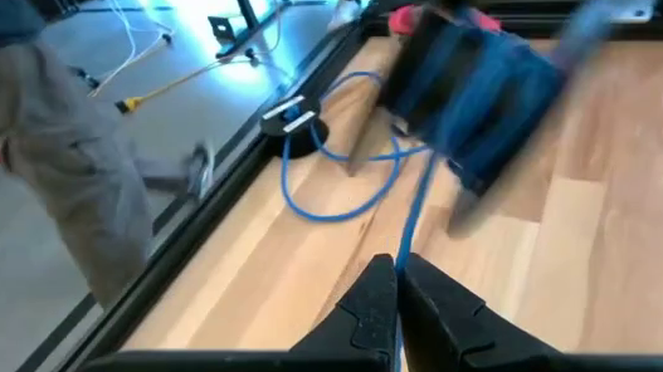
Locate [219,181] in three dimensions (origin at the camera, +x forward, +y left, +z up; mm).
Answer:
(417, 112, 4)

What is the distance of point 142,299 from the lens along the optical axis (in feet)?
1.113

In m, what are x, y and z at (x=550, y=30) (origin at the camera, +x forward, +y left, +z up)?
(0.477, -0.260, 0.185)

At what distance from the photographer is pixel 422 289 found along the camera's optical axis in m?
0.080

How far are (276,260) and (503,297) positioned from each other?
0.184 metres

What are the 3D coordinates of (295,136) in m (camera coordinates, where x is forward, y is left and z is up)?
(0.436, 0.038, 0.052)

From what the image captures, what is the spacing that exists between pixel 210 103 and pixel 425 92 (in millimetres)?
2582

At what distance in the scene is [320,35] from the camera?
2.847m

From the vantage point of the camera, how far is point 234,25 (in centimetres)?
318.9

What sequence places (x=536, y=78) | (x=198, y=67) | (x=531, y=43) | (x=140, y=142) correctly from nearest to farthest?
1. (x=536, y=78)
2. (x=531, y=43)
3. (x=140, y=142)
4. (x=198, y=67)

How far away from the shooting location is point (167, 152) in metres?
2.250

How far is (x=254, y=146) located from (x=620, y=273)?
1.142 ft

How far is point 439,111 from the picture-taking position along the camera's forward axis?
3.99 inches

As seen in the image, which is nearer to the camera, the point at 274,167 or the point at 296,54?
the point at 274,167

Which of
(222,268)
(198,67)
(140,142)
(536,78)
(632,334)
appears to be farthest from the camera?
(198,67)

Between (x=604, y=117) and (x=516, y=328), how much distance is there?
1.280 feet

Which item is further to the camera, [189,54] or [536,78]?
[189,54]

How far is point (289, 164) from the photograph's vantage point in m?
0.442

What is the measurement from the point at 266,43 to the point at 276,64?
14.88 inches

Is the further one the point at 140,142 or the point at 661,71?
the point at 140,142

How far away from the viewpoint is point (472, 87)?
0.319 ft

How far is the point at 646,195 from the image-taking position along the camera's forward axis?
299 millimetres

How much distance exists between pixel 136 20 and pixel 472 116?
15.067 feet
